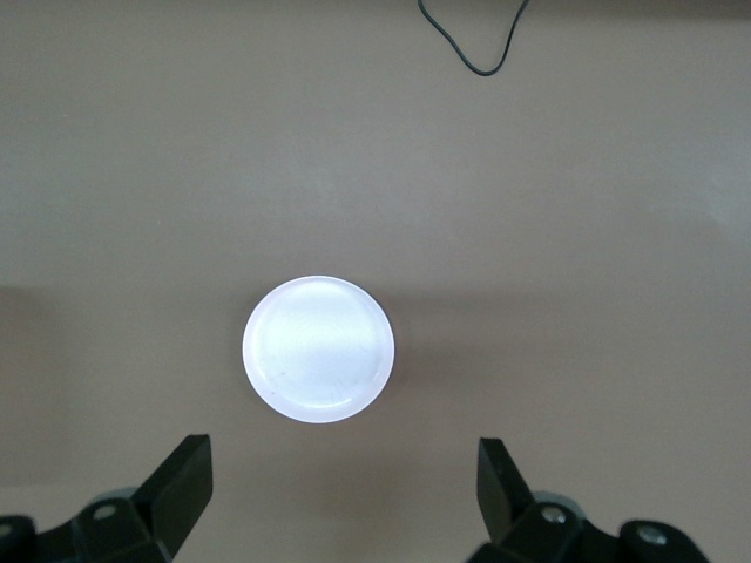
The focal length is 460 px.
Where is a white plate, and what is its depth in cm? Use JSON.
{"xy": [319, 337], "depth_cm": 56.7}
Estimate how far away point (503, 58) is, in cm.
54.3
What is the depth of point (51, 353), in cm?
55.9
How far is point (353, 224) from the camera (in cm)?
55.7
